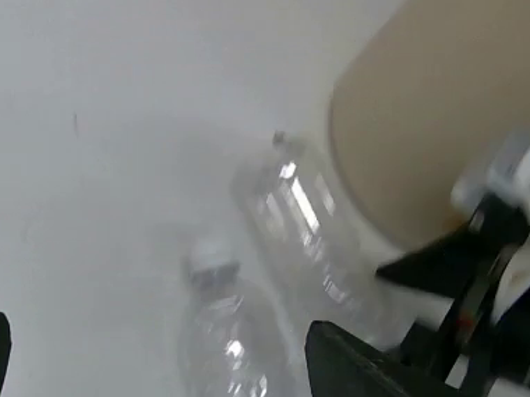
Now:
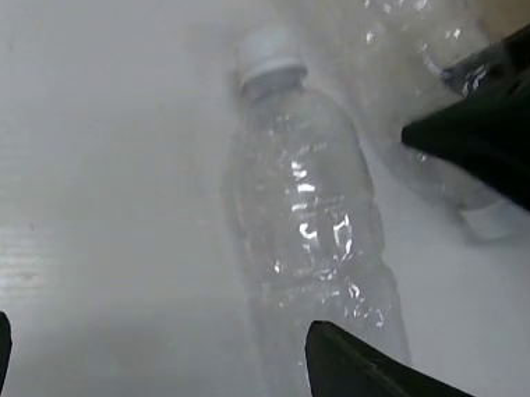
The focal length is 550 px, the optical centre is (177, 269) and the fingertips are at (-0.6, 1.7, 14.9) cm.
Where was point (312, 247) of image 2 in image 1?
out of view
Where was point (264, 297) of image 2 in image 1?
out of view
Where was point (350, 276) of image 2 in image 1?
out of view
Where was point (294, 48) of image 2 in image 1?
[230, 254]
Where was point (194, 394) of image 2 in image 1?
out of view
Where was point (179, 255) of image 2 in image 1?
out of view
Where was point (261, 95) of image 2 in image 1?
[205, 283]
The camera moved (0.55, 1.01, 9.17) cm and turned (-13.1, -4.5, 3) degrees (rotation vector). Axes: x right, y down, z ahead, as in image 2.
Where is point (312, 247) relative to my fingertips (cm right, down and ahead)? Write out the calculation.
In image 1: out of view, so can't triangulate
Estimated depth: about 27.7 cm
Right of the camera = (x - centre x) * depth / focal length = (312 - 177) * 27.7 / 550 = 6.8 cm
Down from the camera = (y - centre y) * depth / focal length = (247 - 269) * 27.7 / 550 = -1.1 cm
Offset = (right, down, depth) - fingertips = (6.8, -1.1, 27.7) - (-0.6, 1.7, 14.9) = (7.4, -2.8, 12.8) cm
Is that point where the fingertips would close? no
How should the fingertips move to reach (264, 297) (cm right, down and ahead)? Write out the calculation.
In image 1: out of view, so can't triangulate
Estimated depth: about 28.5 cm
Right of the camera = (x - centre x) * depth / focal length = (264 - 177) * 28.5 / 550 = 4.5 cm
Down from the camera = (y - centre y) * depth / focal length = (297 - 269) * 28.5 / 550 = 1.5 cm
Offset = (right, down, depth) - fingertips = (4.5, 1.5, 28.5) - (-0.6, 1.7, 14.9) = (5.1, -0.2, 13.6) cm
Is that point where the fingertips would close? no
